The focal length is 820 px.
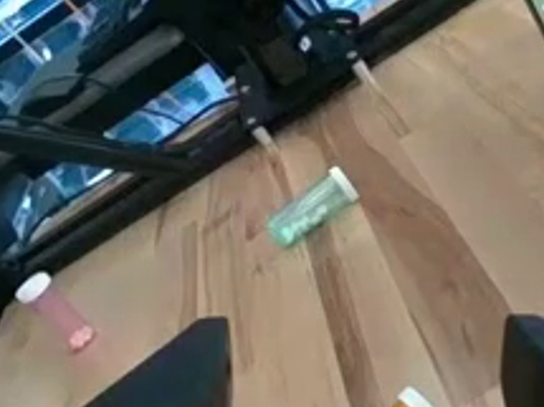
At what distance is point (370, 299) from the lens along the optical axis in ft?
1.45

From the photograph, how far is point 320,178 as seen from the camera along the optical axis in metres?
0.62

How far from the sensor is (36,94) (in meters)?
1.13

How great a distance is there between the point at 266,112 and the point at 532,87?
27.7cm

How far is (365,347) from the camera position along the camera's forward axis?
411mm

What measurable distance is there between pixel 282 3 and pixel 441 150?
0.833ft

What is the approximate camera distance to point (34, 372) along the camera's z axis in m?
0.63

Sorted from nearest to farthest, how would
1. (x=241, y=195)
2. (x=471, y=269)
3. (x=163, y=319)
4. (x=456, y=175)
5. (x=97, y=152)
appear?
(x=471, y=269)
(x=456, y=175)
(x=163, y=319)
(x=241, y=195)
(x=97, y=152)

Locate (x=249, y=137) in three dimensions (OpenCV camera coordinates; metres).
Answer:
(-0.020, -0.061, 0.759)

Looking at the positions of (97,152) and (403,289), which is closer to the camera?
(403,289)

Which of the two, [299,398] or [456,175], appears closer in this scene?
[299,398]

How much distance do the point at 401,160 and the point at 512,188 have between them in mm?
122

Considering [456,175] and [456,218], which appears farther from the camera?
[456,175]

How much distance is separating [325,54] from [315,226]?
23.9 centimetres

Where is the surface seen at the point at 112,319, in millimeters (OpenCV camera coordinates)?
(-121, 89, 629)

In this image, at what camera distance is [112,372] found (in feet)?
1.83

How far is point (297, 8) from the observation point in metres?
0.75

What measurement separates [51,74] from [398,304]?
87.6 cm

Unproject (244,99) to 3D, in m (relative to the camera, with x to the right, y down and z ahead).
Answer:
(-0.025, -0.097, 0.770)

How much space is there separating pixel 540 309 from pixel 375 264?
0.13 meters

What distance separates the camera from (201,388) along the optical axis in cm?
8.2

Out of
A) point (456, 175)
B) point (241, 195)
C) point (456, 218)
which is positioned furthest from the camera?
point (241, 195)

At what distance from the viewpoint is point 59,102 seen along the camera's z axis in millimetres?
1113
